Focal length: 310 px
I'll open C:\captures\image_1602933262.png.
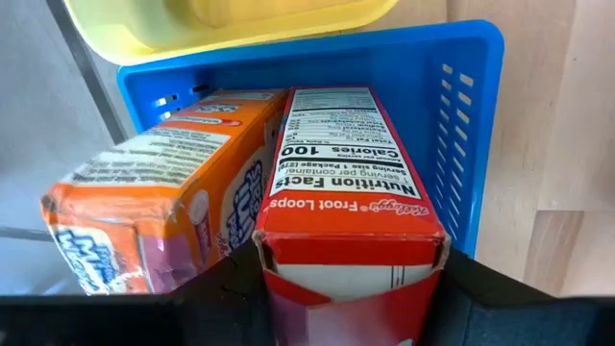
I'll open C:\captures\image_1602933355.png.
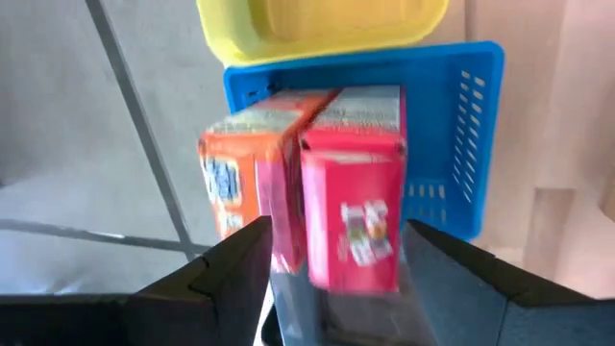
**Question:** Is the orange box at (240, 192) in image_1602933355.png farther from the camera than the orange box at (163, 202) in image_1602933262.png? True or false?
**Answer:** true

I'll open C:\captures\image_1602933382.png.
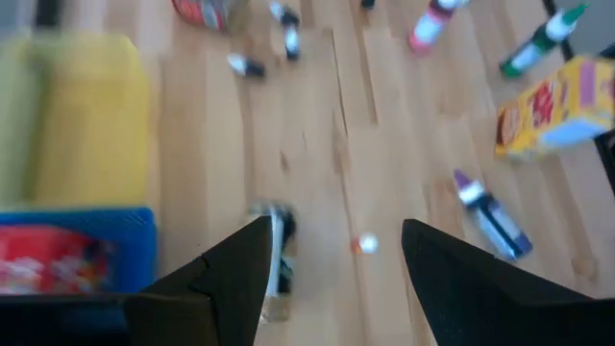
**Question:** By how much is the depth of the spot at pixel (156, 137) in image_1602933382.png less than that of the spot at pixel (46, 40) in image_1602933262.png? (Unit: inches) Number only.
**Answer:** 33.0

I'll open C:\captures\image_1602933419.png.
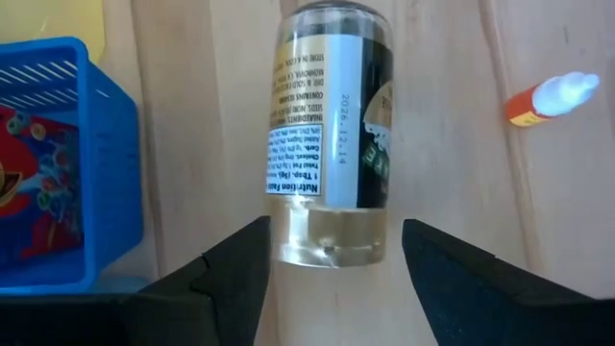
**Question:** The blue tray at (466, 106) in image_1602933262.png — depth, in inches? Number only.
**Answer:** 4.6

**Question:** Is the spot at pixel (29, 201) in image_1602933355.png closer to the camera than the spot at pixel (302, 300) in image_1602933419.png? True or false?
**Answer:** false

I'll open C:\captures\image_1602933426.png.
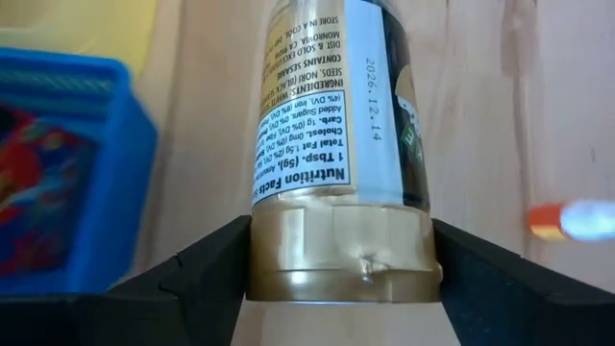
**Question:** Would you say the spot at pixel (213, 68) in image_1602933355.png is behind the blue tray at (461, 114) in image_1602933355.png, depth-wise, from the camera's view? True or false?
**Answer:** true

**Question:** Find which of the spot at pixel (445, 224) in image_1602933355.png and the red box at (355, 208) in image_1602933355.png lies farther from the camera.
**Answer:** spot at pixel (445, 224) in image_1602933355.png

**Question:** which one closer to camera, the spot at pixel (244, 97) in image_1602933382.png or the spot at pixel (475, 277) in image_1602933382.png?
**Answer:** spot at pixel (475, 277) in image_1602933382.png

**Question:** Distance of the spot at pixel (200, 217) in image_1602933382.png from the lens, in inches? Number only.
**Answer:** 13.9

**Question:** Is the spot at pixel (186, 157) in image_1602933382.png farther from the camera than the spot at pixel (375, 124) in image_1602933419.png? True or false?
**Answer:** true

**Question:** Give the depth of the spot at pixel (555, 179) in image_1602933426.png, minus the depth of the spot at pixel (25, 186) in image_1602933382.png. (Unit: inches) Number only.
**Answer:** -5.8

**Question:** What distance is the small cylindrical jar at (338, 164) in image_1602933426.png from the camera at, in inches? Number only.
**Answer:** 3.3

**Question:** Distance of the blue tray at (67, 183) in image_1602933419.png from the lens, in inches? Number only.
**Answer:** 7.0

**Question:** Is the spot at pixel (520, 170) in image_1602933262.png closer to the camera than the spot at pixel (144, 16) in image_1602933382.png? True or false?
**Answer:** true

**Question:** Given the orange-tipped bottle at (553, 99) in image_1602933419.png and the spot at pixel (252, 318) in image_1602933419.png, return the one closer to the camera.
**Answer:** spot at pixel (252, 318) in image_1602933419.png

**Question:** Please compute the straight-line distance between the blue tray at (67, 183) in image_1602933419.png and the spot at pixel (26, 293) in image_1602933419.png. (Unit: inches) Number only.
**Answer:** 2.7

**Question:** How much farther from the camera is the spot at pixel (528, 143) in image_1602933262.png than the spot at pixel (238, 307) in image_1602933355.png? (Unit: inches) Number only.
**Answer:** 3.3

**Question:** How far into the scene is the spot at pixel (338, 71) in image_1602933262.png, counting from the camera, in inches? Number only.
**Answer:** 6.5

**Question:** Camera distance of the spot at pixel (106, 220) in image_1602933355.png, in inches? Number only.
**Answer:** 72.3

